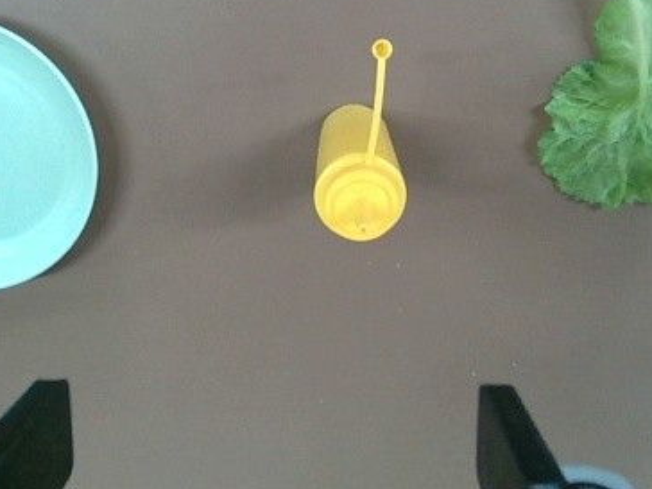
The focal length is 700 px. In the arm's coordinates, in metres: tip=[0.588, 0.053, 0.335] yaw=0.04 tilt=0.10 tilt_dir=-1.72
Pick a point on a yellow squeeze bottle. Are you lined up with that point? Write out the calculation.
Yellow squeeze bottle: pixel (360, 185)
Going straight down, the gripper lands at: (312, 152)
Error right in the picture ≈ 0.026 m
Error up in the picture ≈ 0.002 m
Picture right, in the arm's axes = (cos(yaw), sin(yaw)) = (cos(0.04), sin(0.04)) = (0.999, 0.040)
Picture up, in the arm's axes = (-sin(yaw), cos(yaw)) = (-0.040, 0.999)
Move = error right × picture right + error up × picture up = 0.026 × (0.999, 0.040) + 0.002 × (-0.040, 0.999) = (0.026, 0.003) m
New position = tip + move = (0.588, 0.053) + (0.026, 0.003) = (0.614, 0.056) m
Length of the move = √(0.026² + 0.003²) = 0.026 m
Lined up (within 0.02 m)? 0.026 ≥ 0.02, so no
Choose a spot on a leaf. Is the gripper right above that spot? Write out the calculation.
Leaf: pixel (627, 117)
Going straight down, the gripper lands at: (312, 152)
Error right in the picture ≈ 0.213 m
Error up in the picture ≈ 0.012 m
Picture right, in the arm's axes = (cos(yaw), sin(yaw)) = (cos(0.04), sin(0.04)) = (0.999, 0.040)
Picture up, in the arm's axes = (-sin(yaw), cos(yaw)) = (-0.040, 0.999)
Move = error right × picture right + error up × picture up = 0.213 × (0.999, 0.040) + 0.012 × (-0.040, 0.999) = (0.212, 0.021) m
New position = tip + move = (0.588, 0.053) + (0.212, 0.021) = (0.800, 0.074) m
Length of the move = √(0.212² + 0.021²) = 0.213 m
Lined up (within 0.02 m)? 0.213 ≥ 0.02, so no
